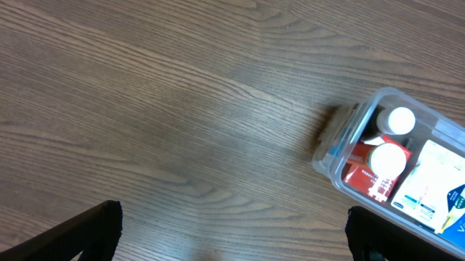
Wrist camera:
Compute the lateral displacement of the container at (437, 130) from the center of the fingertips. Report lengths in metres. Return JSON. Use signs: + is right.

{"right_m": 0.268}

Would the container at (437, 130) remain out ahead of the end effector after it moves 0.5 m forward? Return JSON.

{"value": false}

